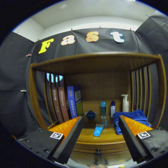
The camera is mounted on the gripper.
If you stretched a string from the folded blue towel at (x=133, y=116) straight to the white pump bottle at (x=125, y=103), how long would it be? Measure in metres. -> 0.139 m
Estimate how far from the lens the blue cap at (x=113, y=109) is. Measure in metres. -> 0.454 m
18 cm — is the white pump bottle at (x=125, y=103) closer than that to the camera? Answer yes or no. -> no
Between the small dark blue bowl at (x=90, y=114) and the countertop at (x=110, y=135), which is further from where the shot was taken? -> the small dark blue bowl
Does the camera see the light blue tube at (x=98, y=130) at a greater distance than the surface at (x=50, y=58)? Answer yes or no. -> no
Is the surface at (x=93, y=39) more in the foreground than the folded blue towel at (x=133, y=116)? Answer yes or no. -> no
